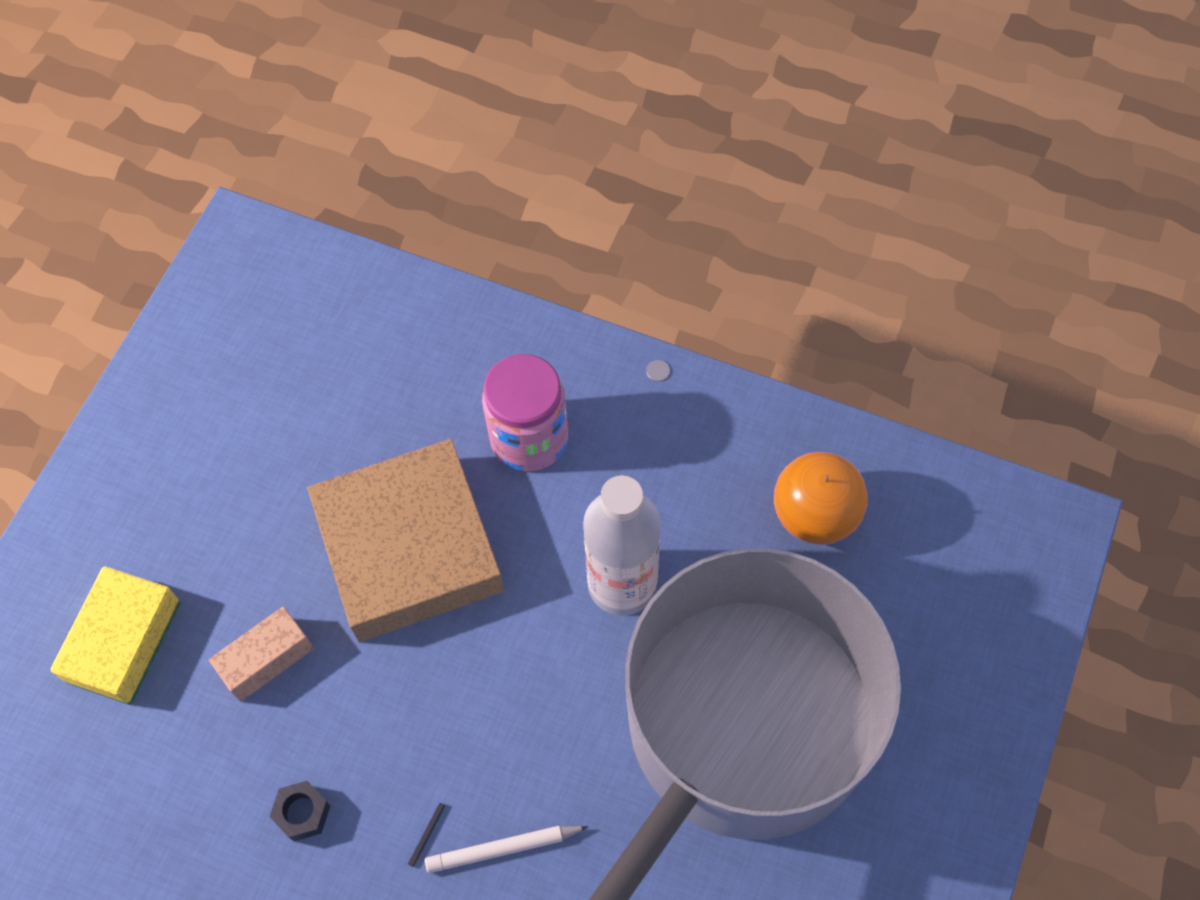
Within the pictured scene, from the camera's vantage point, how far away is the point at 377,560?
116.5cm

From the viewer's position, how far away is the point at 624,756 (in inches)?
44.78

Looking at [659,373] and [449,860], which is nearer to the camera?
[449,860]

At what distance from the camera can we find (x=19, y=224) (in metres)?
2.166

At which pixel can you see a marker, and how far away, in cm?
(500, 847), 109.8 cm

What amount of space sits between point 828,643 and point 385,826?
382mm

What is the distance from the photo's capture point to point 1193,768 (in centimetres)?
179.4

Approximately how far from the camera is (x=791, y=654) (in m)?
1.166

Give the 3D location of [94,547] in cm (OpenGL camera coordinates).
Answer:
(-42.9, -8.3, -122.0)

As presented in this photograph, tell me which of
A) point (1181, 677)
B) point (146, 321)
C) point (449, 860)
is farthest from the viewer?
point (1181, 677)

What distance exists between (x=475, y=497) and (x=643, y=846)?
1.197 ft

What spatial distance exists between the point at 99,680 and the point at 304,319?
0.371 m

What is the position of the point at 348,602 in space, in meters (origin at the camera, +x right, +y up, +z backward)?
(-0.202, -0.122, -1.151)

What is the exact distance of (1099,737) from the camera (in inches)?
71.36

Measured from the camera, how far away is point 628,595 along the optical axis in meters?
1.142

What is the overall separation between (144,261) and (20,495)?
0.396m

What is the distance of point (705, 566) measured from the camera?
1091 mm

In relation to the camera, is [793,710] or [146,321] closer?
[793,710]

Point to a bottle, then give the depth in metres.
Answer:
(622, 547), 1.059 metres
